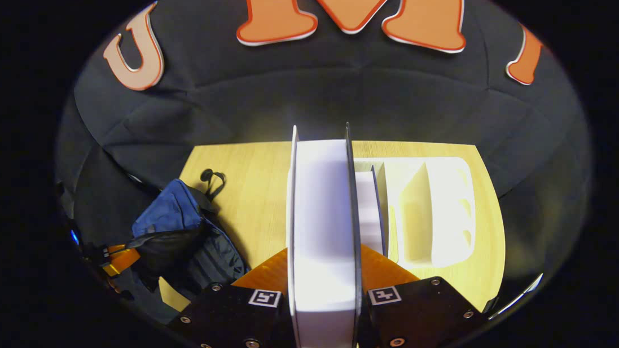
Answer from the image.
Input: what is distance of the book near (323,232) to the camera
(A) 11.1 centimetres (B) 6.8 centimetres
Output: A
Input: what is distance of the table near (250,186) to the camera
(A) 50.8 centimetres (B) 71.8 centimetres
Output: A
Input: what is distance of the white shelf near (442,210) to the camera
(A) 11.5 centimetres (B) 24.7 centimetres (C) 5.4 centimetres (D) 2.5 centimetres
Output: B
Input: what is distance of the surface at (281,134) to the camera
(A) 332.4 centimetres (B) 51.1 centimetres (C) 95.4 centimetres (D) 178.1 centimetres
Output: B
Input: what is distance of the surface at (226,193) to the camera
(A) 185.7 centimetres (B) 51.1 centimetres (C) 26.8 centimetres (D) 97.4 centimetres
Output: B
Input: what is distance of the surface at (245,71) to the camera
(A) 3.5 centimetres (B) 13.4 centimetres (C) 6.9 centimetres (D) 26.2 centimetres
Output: D
